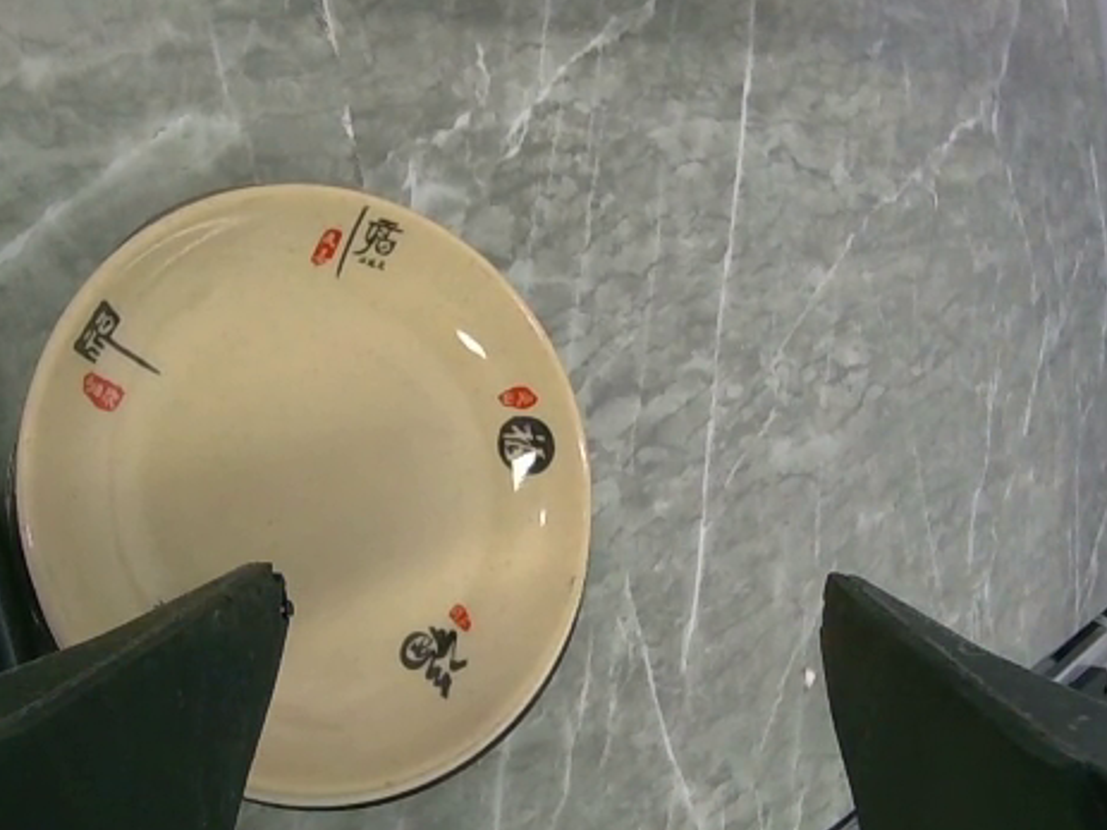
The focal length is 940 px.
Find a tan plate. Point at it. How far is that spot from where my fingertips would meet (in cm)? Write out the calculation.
Where the fingertips would meet: pixel (549, 591), depth ~ 14.9 cm
Tan plate: pixel (295, 379), depth ~ 24.3 cm
Forward = object depth - fingertip depth = 24.3 - 14.9 = 9.4 cm
Right of the fingertips ~ -7.0 cm
Down from the fingertips ~ -4.4 cm
Distance = sqrt(forward**2 + right**2 + down**2) = sqrt(9.4**2 + (-7.0)**2 + (-4.4)**2) = 12.5 cm
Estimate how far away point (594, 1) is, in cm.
34.0
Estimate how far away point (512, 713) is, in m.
0.261
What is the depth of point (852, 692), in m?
0.131
